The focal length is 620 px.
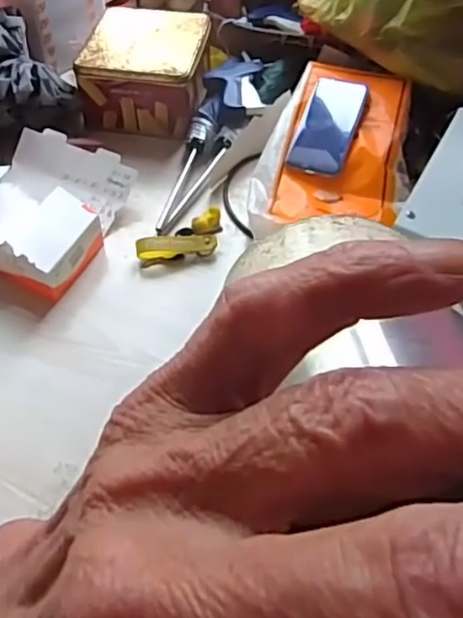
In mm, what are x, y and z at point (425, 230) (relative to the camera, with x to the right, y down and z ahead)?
(165, -73, 555)

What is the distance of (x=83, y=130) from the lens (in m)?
0.970

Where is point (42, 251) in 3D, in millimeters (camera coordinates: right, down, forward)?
(-234, -74, 760)

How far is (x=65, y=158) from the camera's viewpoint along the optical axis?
877mm

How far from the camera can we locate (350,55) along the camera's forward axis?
0.929 m

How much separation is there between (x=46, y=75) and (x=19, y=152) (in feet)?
0.416

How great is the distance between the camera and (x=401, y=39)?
0.854 metres

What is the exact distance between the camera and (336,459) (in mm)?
100

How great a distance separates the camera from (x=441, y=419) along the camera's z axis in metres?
0.100

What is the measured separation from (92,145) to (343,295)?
829 mm

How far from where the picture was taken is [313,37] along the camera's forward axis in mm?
963

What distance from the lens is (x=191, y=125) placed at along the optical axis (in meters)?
0.922

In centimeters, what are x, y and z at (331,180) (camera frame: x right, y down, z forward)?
(13.3, -17.6, 83.5)

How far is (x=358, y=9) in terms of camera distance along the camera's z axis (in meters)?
0.857
